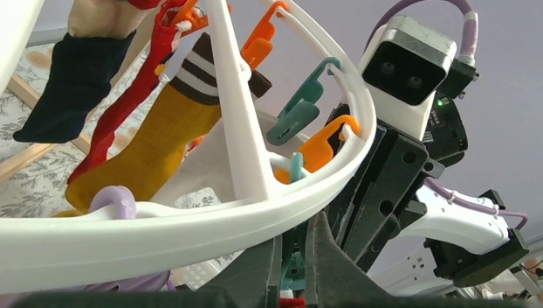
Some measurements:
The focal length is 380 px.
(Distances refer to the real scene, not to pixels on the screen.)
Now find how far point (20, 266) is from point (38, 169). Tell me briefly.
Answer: Roughly 0.605 meters.
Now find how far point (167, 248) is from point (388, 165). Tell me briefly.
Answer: Roughly 0.165 meters.
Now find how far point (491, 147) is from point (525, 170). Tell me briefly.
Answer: Roughly 0.090 meters.
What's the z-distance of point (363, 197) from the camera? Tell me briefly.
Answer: About 0.223 meters.
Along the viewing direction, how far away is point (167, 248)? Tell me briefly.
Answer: It's roughly 0.090 meters from the lens.
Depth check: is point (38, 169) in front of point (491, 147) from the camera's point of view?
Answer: yes
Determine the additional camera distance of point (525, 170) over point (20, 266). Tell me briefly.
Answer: 0.670 meters behind.
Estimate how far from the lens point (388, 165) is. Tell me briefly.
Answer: Maybe 0.224 meters.
